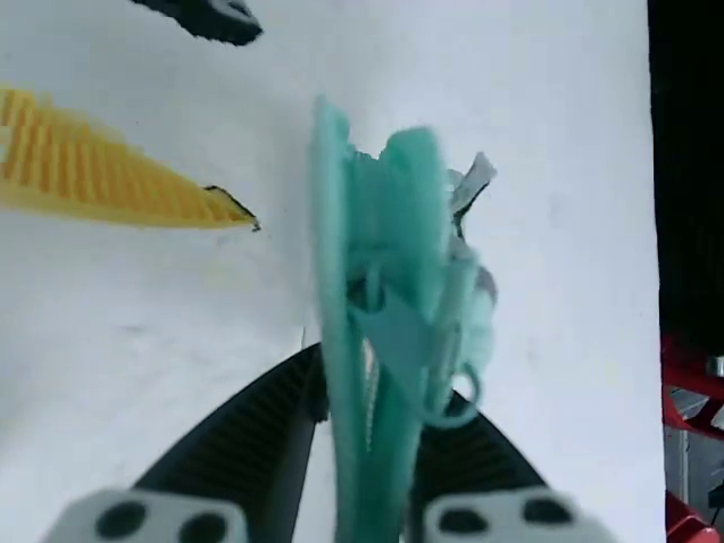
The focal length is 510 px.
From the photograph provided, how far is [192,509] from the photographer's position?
7.4 centimetres

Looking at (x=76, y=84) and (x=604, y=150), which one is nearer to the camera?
(x=76, y=84)

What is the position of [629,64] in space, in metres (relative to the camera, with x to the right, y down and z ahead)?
(0.226, -0.176, 0.438)

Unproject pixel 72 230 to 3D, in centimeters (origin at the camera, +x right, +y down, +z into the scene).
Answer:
(-14.9, -2.1, 26.4)

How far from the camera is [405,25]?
0.34 m

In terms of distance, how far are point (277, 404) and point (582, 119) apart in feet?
1.32

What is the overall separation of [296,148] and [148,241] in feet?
0.34

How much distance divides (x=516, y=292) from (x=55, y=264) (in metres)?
0.32

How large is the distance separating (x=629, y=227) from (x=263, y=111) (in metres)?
0.34

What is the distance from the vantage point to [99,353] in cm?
27.8

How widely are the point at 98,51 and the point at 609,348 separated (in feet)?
1.50

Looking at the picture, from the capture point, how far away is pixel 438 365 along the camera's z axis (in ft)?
0.33

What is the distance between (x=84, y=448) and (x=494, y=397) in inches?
11.58

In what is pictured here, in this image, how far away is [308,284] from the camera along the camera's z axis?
0.33 metres

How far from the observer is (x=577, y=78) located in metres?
0.42

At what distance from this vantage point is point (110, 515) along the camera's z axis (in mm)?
73

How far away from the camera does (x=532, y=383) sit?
17.33 inches

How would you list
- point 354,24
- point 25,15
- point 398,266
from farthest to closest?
1. point 354,24
2. point 25,15
3. point 398,266

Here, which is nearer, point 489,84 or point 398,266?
point 398,266

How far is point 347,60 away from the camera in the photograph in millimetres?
329

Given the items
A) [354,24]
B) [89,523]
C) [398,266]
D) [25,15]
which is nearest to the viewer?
[89,523]

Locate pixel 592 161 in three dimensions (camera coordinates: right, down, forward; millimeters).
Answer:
(193, -92, 435)

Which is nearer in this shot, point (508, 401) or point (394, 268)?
point (394, 268)
